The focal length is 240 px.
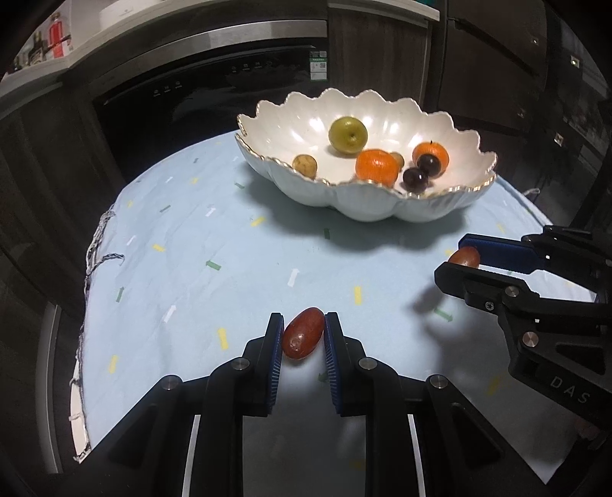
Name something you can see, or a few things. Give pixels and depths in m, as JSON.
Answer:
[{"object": "pale blue desk cloth", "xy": [199, 237], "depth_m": 0.199}]

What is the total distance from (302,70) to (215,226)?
488mm

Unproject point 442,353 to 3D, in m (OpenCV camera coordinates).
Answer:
(0.092, 0.061, 0.127)

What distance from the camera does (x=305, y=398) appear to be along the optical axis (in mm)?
118

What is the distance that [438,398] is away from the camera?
0.186ft

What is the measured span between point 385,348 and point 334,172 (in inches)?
7.43

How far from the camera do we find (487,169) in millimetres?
164

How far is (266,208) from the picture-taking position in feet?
0.725

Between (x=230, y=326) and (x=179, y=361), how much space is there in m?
0.044

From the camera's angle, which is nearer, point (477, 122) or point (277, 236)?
point (277, 236)

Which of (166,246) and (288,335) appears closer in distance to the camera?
(288,335)

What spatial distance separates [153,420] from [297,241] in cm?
16.3

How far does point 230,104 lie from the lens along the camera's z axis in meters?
0.453

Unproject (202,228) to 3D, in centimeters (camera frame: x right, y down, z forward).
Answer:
(-9.6, -3.1, 20.7)

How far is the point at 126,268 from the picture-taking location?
0.177 meters

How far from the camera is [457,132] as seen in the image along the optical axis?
0.745 feet

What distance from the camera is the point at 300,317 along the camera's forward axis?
0.401ft
